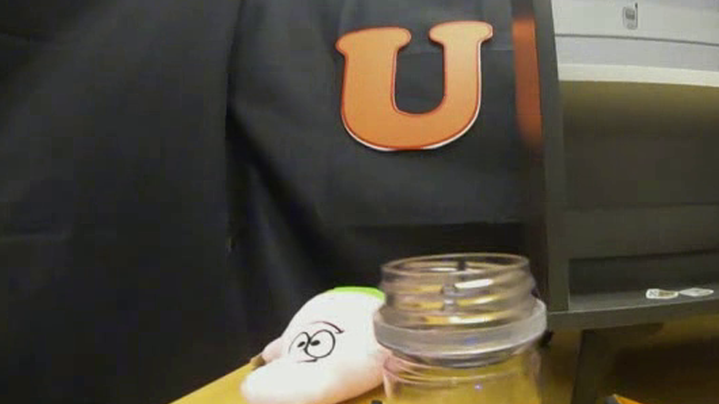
Give me the depth of the white plush toy at x=316, y=369. Report lengths in centimeters.
36.2 cm.
Is the cabinet at x=684, y=77 nearer to the camera than the surface at x=607, y=91, or the other way round?
The cabinet at x=684, y=77.
Depth reading at the surface at x=506, y=68, in centimeters?
70.6 cm.
